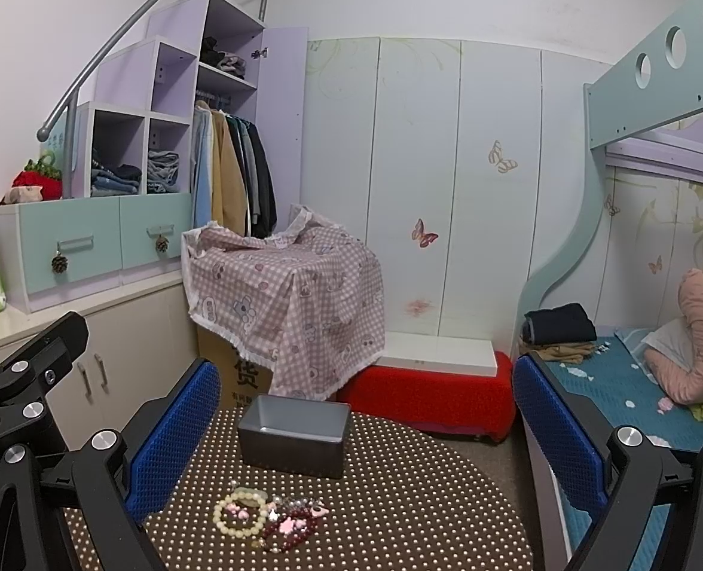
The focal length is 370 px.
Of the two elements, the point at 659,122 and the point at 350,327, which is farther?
the point at 350,327

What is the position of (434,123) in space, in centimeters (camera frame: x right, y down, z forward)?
(38.7, -75.6, 158.8)

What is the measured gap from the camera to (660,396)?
0.986m

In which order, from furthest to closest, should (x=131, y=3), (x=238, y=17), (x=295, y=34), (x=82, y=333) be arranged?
(x=295, y=34) > (x=238, y=17) > (x=131, y=3) > (x=82, y=333)

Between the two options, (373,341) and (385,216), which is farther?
(385,216)

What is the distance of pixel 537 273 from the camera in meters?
1.586

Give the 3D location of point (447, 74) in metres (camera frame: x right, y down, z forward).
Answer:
(0.454, -0.998, 1.512)

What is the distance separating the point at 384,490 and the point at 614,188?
66.84 inches

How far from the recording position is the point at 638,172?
1326mm

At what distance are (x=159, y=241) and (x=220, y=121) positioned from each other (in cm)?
58.2

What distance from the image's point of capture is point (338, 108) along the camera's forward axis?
1.688 m

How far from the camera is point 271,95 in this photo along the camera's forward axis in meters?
1.681

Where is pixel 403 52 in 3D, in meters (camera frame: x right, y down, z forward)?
(0.251, -1.136, 1.540)

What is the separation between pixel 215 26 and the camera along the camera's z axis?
56.47 inches

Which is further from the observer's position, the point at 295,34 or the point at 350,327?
the point at 295,34

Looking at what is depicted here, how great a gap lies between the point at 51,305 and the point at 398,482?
1.006m

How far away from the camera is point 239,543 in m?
0.329

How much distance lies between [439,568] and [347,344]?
1.195 m

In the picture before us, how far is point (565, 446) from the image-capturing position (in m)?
0.075

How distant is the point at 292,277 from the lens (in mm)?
1108

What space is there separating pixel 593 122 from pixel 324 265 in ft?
4.410

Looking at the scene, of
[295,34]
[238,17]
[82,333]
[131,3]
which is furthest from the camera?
[295,34]

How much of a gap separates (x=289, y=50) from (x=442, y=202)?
1114 mm
